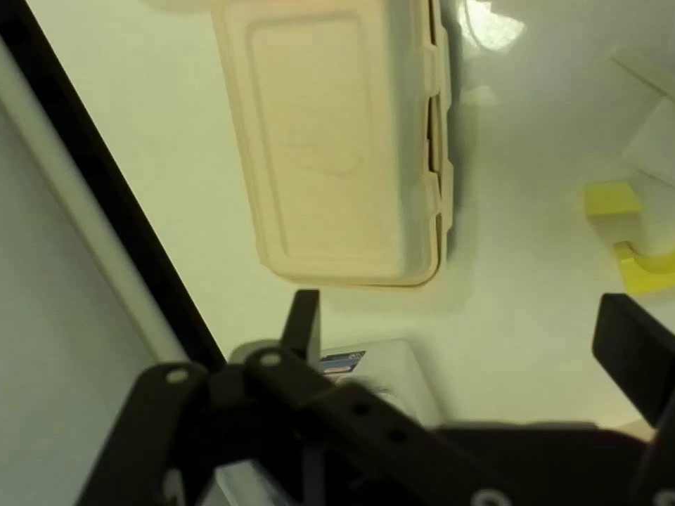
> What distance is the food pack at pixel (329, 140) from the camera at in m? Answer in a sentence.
Relative to the camera, the food pack at pixel (329, 140) sits at a depth of 0.33 meters.
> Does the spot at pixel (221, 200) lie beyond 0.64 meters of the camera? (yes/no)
no
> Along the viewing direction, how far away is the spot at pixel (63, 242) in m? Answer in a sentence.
The camera is separated from the spot at pixel (63, 242) by 0.52 meters.
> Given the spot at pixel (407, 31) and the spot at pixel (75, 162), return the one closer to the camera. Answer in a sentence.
Comparing the spot at pixel (407, 31) and the spot at pixel (75, 162), the smaller distance from the camera belongs to the spot at pixel (407, 31).
